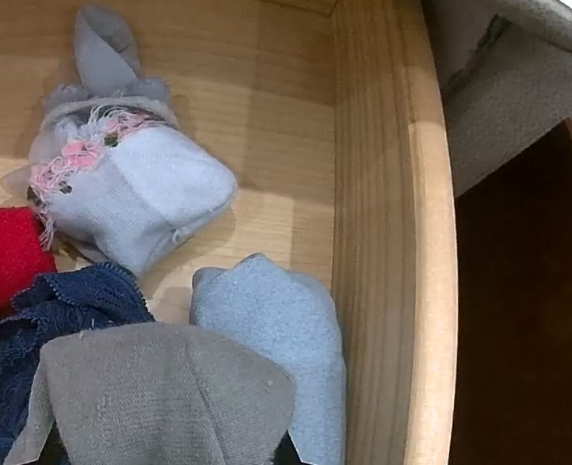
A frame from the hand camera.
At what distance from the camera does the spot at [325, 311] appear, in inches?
Around 6.3 in.

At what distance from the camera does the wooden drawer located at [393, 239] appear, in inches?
Around 6.3 in.

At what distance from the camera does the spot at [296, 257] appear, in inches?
Around 8.2 in.

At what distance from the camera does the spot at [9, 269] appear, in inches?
Around 5.1 in.

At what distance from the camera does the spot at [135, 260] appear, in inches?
Around 6.2 in.

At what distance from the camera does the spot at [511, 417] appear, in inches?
Around 10.4 in.

